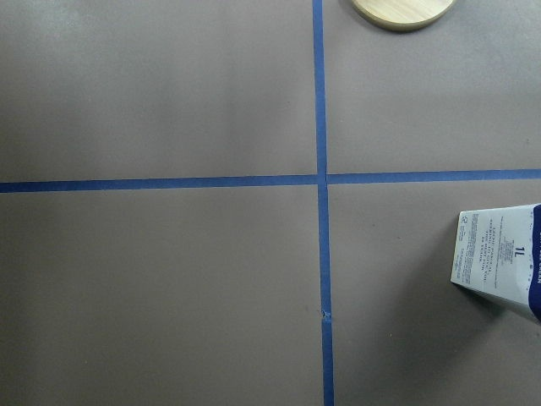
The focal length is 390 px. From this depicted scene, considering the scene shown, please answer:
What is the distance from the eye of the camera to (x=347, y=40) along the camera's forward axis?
15.46 inches

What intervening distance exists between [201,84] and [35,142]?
0.576 feet

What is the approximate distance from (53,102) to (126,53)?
88 mm

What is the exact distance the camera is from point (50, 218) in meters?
0.39

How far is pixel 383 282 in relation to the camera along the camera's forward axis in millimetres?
385

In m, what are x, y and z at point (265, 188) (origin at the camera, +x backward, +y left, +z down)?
(-0.389, 0.005, -0.017)

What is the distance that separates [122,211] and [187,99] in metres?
0.13

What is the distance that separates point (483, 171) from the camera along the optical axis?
0.39 metres

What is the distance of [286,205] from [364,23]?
19.8cm

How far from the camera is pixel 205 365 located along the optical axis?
383 millimetres

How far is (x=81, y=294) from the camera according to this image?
38.6cm

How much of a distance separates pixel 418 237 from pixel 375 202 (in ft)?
0.18

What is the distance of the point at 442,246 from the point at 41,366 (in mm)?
410

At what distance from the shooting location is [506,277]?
29.8 centimetres

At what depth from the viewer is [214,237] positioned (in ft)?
1.27

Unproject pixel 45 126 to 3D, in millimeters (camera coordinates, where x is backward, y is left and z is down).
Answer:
(-393, 226, -79)

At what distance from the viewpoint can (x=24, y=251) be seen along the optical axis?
15.30 inches

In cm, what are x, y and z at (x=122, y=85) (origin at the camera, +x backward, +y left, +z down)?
(-39.4, 14.8, -12.0)
